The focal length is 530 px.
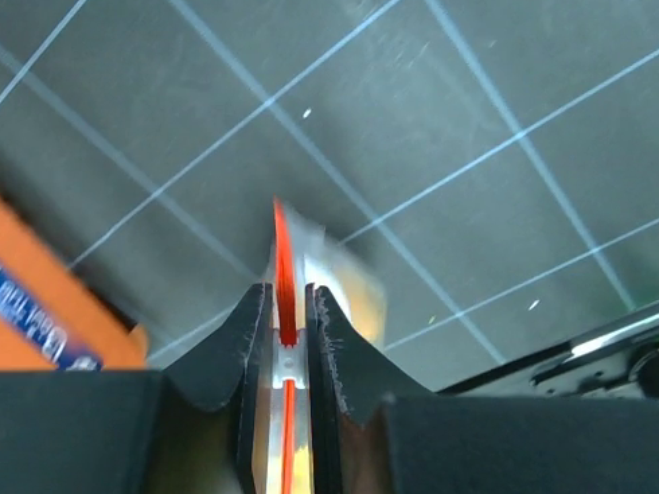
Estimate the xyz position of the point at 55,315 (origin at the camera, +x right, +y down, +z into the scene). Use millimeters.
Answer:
(-183, 46, 342)

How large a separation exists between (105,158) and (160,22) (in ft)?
0.33

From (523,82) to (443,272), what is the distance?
0.470ft

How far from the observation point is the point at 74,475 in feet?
0.11

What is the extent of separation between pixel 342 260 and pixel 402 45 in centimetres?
15.3

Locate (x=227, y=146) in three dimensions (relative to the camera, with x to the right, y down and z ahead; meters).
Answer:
(-0.064, -0.064, 0.329)

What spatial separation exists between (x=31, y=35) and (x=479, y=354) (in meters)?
0.39

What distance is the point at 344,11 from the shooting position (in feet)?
0.91

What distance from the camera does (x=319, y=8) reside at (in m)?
0.28

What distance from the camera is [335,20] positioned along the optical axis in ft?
0.92

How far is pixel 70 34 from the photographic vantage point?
288 millimetres

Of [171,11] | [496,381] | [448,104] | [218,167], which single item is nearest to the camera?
[171,11]

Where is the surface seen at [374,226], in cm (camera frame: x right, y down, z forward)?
(3.0, -1.4, 36.2)

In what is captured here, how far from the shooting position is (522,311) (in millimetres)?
405

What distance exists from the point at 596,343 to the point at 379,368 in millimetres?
391

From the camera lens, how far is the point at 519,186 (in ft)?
1.11

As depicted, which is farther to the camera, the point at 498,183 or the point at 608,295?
the point at 608,295

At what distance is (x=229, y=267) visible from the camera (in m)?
0.39

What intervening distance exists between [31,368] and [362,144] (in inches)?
9.55

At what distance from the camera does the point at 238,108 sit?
31.3 centimetres

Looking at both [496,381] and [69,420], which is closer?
[69,420]

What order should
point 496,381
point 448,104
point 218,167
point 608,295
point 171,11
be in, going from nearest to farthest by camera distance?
point 171,11 < point 448,104 < point 218,167 < point 608,295 < point 496,381

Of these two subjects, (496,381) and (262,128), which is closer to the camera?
(262,128)
